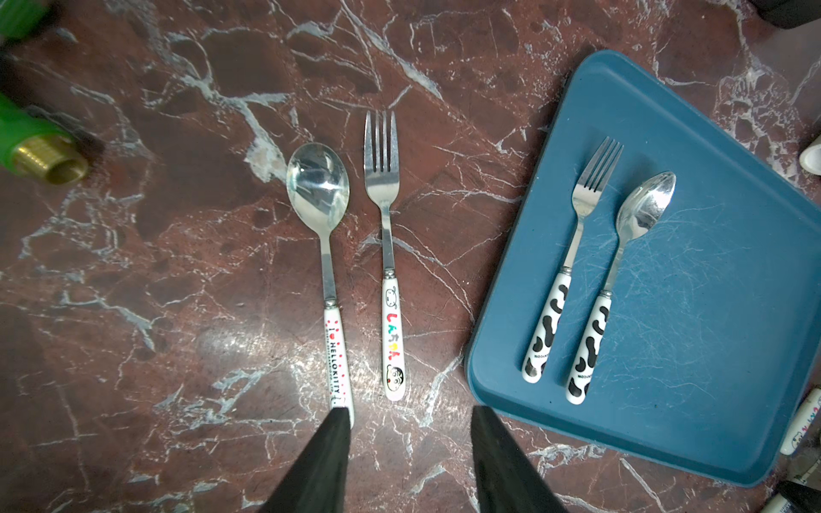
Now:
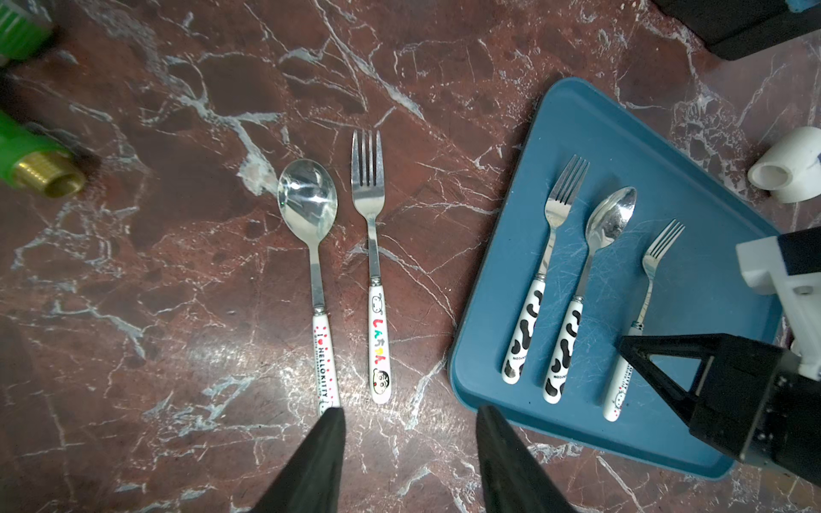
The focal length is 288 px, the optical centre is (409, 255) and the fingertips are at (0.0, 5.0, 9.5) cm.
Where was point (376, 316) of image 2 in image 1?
[389, 310]
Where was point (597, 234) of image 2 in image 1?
[629, 223]
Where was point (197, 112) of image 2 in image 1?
[201, 93]
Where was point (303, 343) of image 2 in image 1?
[314, 337]
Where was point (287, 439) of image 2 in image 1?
[299, 434]
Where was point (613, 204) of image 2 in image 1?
[648, 192]
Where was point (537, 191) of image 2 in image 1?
[564, 177]
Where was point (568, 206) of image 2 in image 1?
[597, 194]
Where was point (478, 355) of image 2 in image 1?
[497, 352]
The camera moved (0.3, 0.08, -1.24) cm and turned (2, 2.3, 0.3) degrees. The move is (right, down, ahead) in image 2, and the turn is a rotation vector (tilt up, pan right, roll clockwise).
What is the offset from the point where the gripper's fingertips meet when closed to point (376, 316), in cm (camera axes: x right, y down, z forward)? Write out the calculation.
Same point in image 1: (389, 310)
Lens distortion: small
With the camera's turn undone = (389, 310) rotated by (-2, -2.3, -0.3) degrees = (377, 321)
Parallax in y = 321 - 316 = 5 px, too small to triangulate
Estimated depth: about 20.4 cm
Right of the camera: about -2.4 cm
Down from the camera: about 4.1 cm
Offset = (right, down, depth) - fingertips = (-2.4, 4.1, 20.4) - (0.0, 5.0, 9.5) = (-2.4, -0.9, 10.9) cm
Would the fingertips close on that exact spot? no
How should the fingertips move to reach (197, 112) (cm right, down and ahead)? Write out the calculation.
Same point in image 1: (201, 93)
Lens distortion: small
With the camera's turn undone = (201, 93) rotated by (-2, -2.3, -0.3) degrees = (186, 102)
Parallax in x = 186 - 197 = -11 px
Pixels from centre = 186 - 409 = -223 px
Depth = (focal length * move right - pixels from centre * move ahead) / parallax = (288 * 0.3 - (-223) * (-1.24)) / (-11) = (86.4 - 276.52) / (-11) = -190.12 / (-11) = 17.3 cm
Right of the camera: about -12.8 cm
Down from the camera: about -8.1 cm
Offset = (right, down, depth) - fingertips = (-12.8, -8.1, 17.3) - (0.0, 5.0, 9.5) = (-12.8, -13.1, 7.8) cm
Would the fingertips close on that exact spot? no
